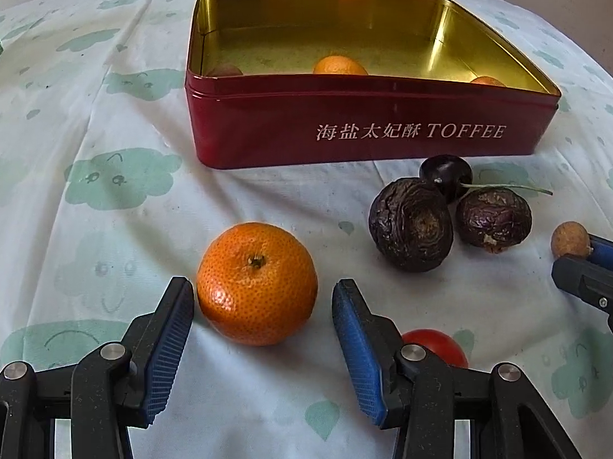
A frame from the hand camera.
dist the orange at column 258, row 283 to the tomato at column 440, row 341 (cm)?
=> ~6.7 centimetres.
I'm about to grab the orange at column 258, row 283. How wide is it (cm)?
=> ~3.9 centimetres.
